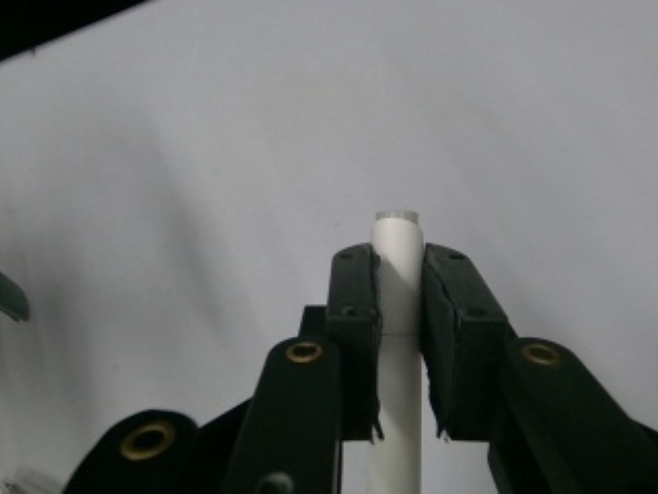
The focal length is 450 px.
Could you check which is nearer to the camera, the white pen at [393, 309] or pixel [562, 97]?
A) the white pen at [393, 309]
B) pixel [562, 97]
A
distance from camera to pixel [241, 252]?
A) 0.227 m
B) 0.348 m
A
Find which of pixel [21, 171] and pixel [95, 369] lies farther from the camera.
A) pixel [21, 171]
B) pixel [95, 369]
A
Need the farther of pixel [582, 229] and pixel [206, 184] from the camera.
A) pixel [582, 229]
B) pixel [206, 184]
B
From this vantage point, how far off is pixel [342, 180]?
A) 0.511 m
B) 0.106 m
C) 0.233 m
C
